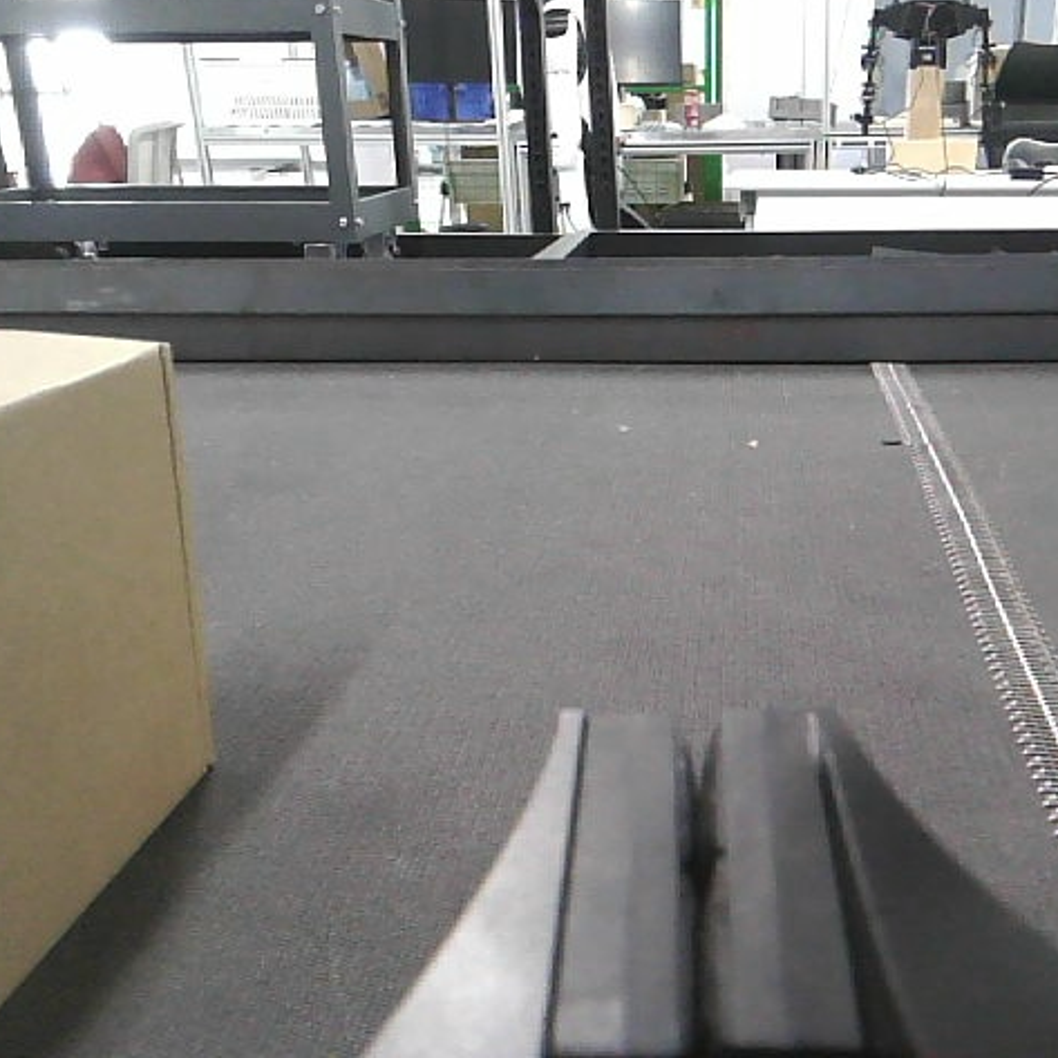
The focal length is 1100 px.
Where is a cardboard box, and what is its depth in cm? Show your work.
Pixel: (72, 658)
Edge pixels: (92, 338), (92, 900)
Span in pixels = 900 - 338 = 562 px
Actual span: about 16.7 cm
Depth = focal length * actual span / span in pixels = 1100 * 16.7 / 562 = 32.7 cm
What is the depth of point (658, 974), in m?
0.076
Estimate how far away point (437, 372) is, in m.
0.903
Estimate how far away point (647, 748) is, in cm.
10.1
